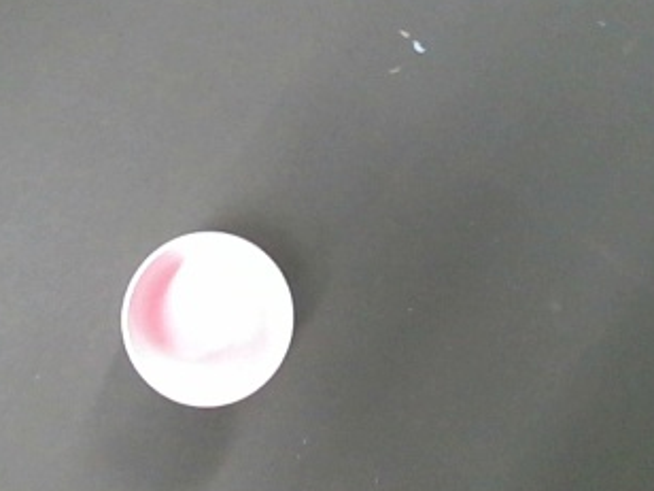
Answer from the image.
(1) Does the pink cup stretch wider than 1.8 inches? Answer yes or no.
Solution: Yes
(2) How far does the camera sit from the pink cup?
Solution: 15.8 inches
